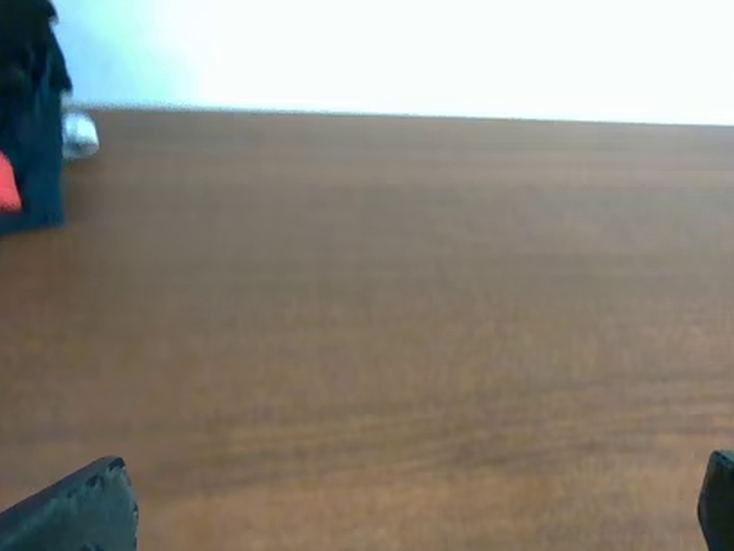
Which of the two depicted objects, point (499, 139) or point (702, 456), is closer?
point (702, 456)

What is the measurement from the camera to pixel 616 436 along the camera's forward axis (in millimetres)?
291

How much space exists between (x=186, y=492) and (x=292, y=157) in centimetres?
32.3

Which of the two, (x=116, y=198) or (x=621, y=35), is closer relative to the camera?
(x=116, y=198)

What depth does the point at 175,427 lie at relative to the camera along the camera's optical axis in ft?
0.955

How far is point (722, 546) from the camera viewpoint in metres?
0.084

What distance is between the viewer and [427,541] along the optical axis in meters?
0.247

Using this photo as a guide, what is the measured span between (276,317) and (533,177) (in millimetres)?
279

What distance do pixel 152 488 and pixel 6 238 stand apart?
23.4cm

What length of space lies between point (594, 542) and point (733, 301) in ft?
0.751

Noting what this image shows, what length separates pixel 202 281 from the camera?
380mm

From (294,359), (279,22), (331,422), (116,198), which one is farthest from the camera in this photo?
(279,22)

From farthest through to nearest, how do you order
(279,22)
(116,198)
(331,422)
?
(279,22) → (116,198) → (331,422)

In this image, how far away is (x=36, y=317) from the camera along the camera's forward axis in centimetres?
35.0

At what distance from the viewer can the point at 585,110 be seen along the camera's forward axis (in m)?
0.620

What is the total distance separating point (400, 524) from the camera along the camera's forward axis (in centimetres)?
25.3

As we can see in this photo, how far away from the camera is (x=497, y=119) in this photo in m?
0.609

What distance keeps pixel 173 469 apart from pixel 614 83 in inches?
22.26

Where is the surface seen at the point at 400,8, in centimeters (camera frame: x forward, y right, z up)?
(54.7, 3.2, 25.0)

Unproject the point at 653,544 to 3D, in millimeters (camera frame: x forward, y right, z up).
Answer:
(246, 127, -119)

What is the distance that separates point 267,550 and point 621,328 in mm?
245

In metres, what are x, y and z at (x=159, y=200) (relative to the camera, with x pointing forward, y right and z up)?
(0.453, -0.154, 0.056)

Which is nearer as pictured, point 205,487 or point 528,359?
point 205,487
